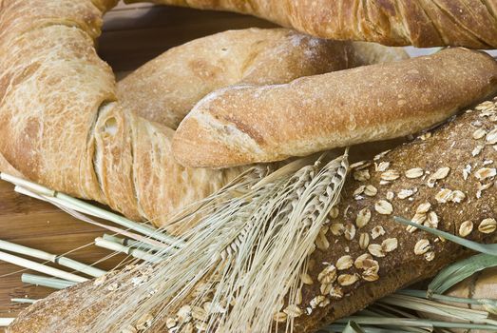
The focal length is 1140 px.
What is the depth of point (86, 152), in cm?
68.5
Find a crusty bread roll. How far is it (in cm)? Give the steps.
Position in the image: (237, 66)
Endpoints: (117, 91), (405, 51)
Span in the image = sqrt((405 - 117)^2 + (91 - 51)^2) = 291 px
Real span ≈ 19.0 cm
Distance from the camera = focal length * real span / span in the image = 1140 * 19.0 / 291 = 74.4 cm
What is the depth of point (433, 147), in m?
0.63
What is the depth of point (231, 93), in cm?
65.5
